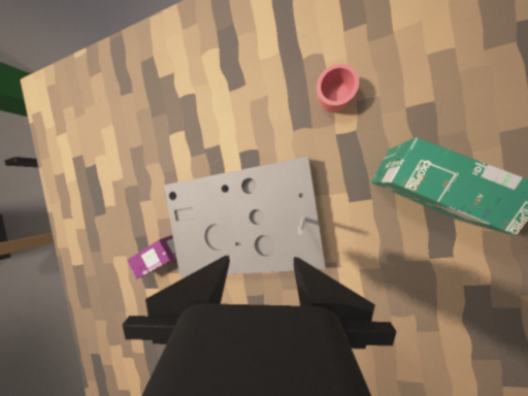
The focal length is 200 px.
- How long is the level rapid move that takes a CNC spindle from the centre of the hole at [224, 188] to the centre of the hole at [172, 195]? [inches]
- 3.3 inches
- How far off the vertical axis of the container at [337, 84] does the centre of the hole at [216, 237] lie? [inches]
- 9.4 inches
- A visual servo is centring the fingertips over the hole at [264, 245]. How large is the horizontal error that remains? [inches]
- 1.2 inches
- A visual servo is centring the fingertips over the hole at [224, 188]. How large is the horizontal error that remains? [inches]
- 3.7 inches
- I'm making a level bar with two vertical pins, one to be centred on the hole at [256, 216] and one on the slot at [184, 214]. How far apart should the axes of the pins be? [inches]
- 4.3 inches
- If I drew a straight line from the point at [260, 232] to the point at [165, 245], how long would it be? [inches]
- 5.9 inches
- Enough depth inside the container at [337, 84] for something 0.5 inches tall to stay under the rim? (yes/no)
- yes
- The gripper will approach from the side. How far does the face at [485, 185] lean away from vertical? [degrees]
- 90 deg
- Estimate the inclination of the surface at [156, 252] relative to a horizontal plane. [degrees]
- 0 deg
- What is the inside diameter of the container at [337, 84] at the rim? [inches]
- 1.4 inches
